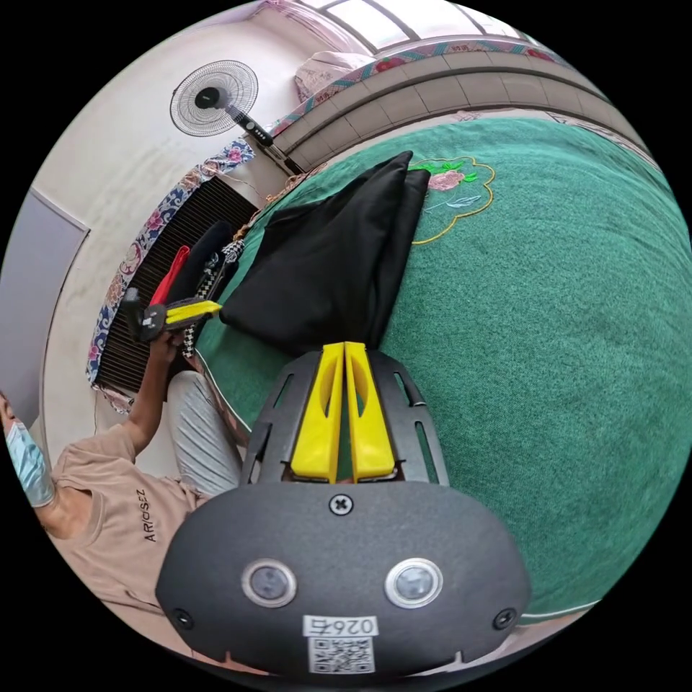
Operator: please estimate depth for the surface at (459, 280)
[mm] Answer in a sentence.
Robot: The surface at (459, 280) lies at roughly 240 mm from the camera.
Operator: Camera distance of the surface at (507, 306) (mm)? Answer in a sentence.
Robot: The z-distance from the camera to the surface at (507, 306) is 190 mm.
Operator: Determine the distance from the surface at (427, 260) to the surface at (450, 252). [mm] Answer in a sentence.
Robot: From the surface at (427, 260) to the surface at (450, 252) it is 37 mm.
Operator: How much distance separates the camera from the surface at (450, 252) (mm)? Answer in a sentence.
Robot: Measured from the camera, the surface at (450, 252) is 262 mm away.
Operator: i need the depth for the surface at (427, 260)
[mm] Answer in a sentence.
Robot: The camera sees the surface at (427, 260) at a depth of 282 mm.
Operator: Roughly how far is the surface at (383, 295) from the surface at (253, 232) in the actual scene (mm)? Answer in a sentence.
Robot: The estimated distance from the surface at (253, 232) to the surface at (383, 295) is 1305 mm.
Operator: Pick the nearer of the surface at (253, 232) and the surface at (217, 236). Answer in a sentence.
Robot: Of the two, the surface at (253, 232) and the surface at (217, 236), the one nearest the camera is the surface at (217, 236).
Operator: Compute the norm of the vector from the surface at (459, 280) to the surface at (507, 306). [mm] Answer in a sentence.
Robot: From the surface at (459, 280) to the surface at (507, 306) it is 75 mm.
